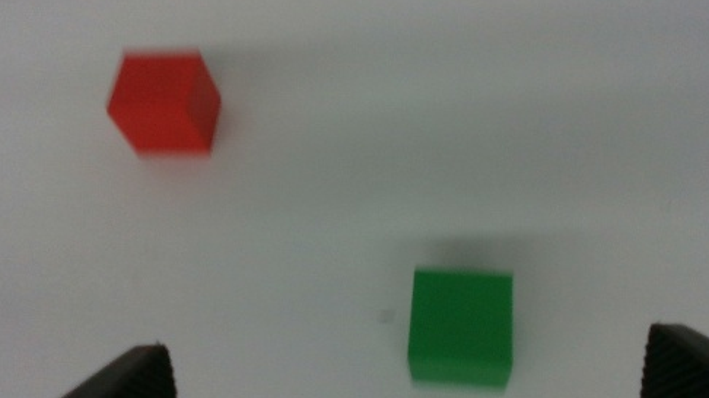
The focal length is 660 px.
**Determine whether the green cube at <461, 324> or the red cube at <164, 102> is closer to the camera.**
Should be the green cube.

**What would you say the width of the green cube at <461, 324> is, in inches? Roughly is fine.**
Maybe 2 in.

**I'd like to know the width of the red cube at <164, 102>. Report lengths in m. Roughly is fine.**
Around 0.07 m across.

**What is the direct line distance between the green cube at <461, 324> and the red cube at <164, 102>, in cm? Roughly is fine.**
It comes to 22 cm.

